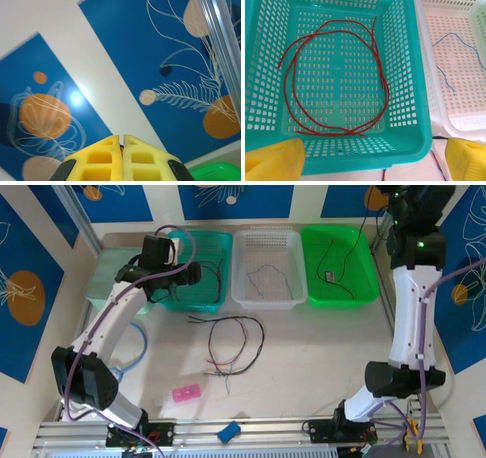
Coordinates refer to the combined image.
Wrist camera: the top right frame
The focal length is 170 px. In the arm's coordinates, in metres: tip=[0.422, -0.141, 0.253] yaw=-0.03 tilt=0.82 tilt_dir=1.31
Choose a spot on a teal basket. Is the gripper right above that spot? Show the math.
Teal basket: pixel (415, 88)
Spot straight below the gripper: (347, 146)
Gap right in the picture ≈ 0.098 m
Gap up in the picture ≈ 0.083 m
Picture right, in the arm's axes = (cos(yaw), sin(yaw)) = (cos(-0.03), sin(-0.03)) = (1.000, -0.030)
Picture up, in the arm's axes = (-sin(yaw), cos(yaw)) = (0.030, 1.000)
Move = gap right * picture right + gap up * picture up = 0.098 * (1.000, -0.030) + 0.083 * (0.030, 1.000) = (0.100, 0.080) m
Goal = tip + move = (0.422, -0.141) + (0.100, 0.080) = (0.522, -0.061) m
Length of the move = sqrt(0.100^2 + 0.080^2) = 0.128 m
Lined up (within 0.02 m)? 0.128 >= 0.02, so no
